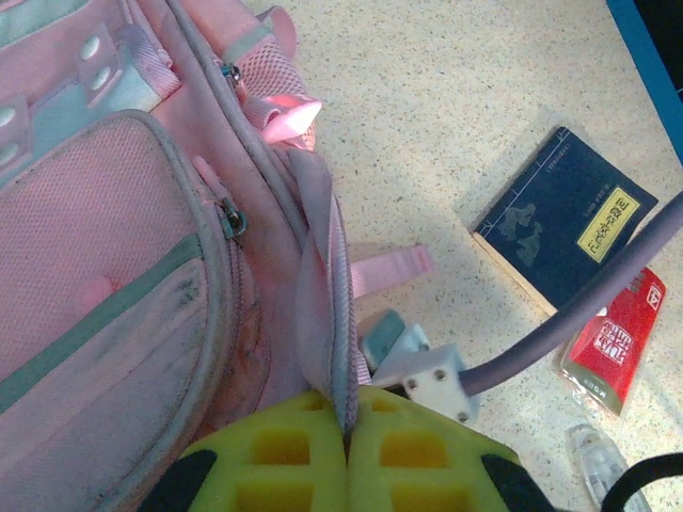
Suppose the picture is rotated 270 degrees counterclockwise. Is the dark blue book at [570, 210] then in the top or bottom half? Bottom.
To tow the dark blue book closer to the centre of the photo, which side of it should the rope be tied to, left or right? Left.
